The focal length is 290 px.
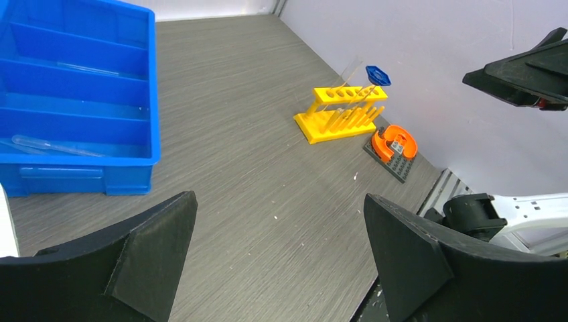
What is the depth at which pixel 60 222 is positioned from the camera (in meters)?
0.348

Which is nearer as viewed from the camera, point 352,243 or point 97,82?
point 97,82

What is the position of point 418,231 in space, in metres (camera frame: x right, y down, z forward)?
(0.043, 0.022, 0.092)

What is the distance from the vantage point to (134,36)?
0.547 metres

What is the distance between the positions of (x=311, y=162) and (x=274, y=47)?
0.392 m

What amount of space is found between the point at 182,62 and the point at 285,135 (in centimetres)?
26.6

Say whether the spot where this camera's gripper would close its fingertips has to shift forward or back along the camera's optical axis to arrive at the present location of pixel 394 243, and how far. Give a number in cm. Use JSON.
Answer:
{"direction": "back", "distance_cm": 4.1}

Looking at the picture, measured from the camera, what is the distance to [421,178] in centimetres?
74.0

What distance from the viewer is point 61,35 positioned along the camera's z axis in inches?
17.30

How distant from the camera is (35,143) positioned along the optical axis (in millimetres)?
376

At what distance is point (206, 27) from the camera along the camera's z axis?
28.47 inches

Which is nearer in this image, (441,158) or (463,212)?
(463,212)

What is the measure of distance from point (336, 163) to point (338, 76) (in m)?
0.358

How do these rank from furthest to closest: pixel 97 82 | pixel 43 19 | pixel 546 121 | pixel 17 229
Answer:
pixel 546 121
pixel 43 19
pixel 97 82
pixel 17 229

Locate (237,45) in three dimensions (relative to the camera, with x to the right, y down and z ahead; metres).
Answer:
(-0.118, -0.294, 0.734)

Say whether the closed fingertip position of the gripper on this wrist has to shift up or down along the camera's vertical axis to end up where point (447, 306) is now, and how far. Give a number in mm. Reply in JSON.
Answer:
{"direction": "down", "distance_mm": 19}

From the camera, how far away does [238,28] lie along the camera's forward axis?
0.783 metres

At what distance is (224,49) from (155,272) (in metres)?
0.680

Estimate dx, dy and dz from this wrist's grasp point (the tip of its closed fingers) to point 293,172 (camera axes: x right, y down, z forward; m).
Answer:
(0.022, 0.003, 0.412)

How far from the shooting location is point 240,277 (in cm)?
40.2

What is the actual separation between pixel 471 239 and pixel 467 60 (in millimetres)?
762

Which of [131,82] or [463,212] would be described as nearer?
[131,82]

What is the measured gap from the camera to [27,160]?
29.5 cm

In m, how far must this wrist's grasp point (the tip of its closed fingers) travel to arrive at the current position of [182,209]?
0.047

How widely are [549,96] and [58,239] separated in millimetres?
558

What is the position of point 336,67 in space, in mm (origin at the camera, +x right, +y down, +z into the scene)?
(164, -295, 902)

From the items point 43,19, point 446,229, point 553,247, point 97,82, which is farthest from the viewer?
point 553,247
